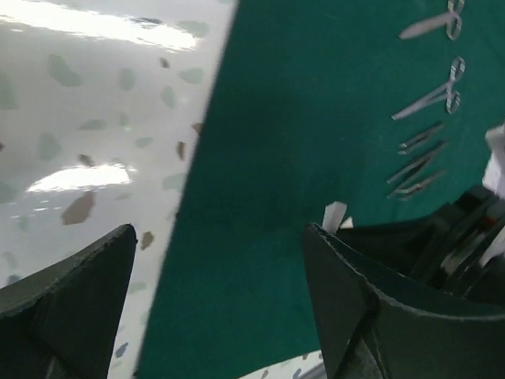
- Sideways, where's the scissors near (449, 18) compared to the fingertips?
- 24.7 cm right, roughly.
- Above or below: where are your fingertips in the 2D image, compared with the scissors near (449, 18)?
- The fingertips appear below the scissors near (449, 18) in the 2D image.
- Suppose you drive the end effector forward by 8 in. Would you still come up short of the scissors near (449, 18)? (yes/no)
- yes
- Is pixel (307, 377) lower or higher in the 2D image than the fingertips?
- Pixel (307, 377) is lower in the 2D image.
